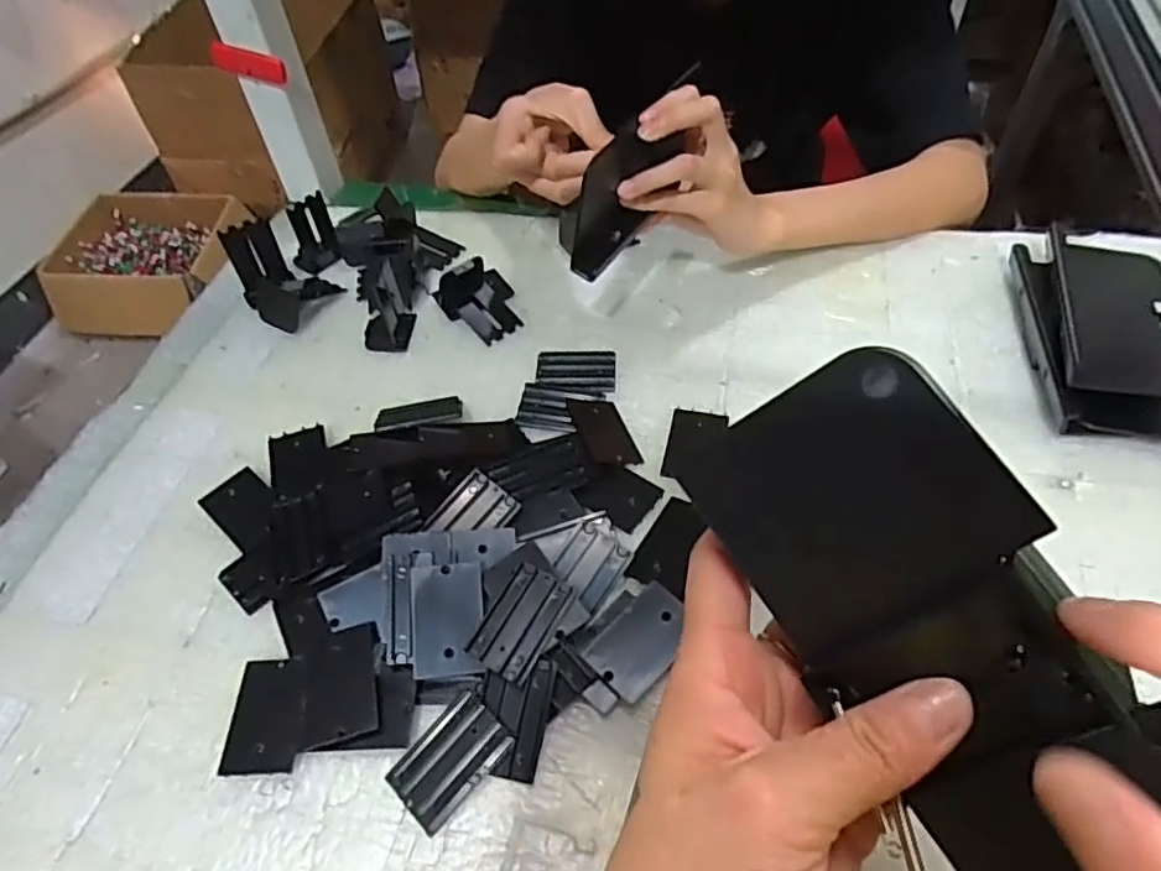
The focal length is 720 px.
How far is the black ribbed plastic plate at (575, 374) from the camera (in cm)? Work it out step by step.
Edges: (535, 375), (615, 375)
True span ~ 5.6 cm
Span in pixels = 615 - 535 = 80 px
Distance from the camera = focal length * true span / span in pixels = 720 * 5.6 / 80 = 50.4 cm
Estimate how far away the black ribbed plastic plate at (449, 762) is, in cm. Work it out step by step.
Edges: (493, 713), (405, 808)
True span ~ 6.1 cm
Span in pixels = sqrt((493 - 405)**2 + (808 - 713)**2) = 129 px
Distance from the camera = focal length * true span / span in pixels = 720 * 6.1 / 129 = 34.0 cm
